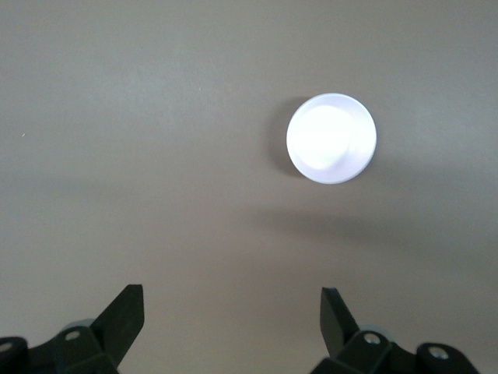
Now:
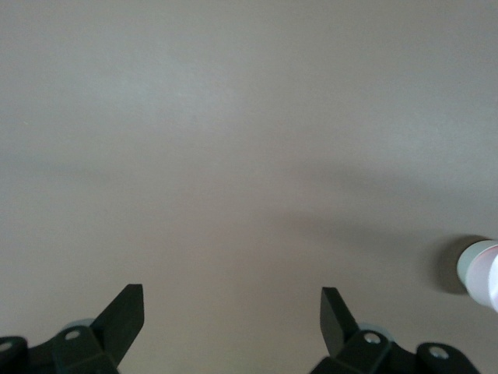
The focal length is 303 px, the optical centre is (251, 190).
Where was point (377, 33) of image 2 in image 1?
[433, 0]
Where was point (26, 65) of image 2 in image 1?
[20, 68]
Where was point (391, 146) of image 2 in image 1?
[453, 134]
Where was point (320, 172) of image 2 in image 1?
[371, 170]
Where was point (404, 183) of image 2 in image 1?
[469, 176]
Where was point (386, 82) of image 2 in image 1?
[446, 59]
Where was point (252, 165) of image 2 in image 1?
[290, 167]
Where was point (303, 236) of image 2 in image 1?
[353, 245]
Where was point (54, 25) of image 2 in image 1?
[48, 17]
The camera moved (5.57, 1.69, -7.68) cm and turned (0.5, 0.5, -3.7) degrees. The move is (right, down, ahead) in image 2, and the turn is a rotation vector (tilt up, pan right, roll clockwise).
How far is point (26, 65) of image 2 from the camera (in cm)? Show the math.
Match in image 1: (20, 68)
Lens distortion: small
Corrected for the turn = (20, 68) rotated by (-0.5, -0.5, 3.7) degrees = (25, 56)
Disparity in y = 56 − 65 = -9 px, too small to triangulate
Depth ≈ 52.2 cm
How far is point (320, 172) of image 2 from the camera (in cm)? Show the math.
Match in image 1: (371, 170)
Lens distortion: small
Corrected for the turn = (371, 170) rotated by (-0.5, -0.5, 3.7) degrees = (369, 180)
Disparity in x = 369 − 320 = 49 px
Pixels from centre = 369 − 251 = 118 px
Depth = (focal length × move right − pixels from centre × move ahead) / disparity = (303 × 5.57 − 118 × (-7.68)) / 49 = (1687.71 − (-906.24)) / 49 = 2593.95 / 49 = 52.9 cm
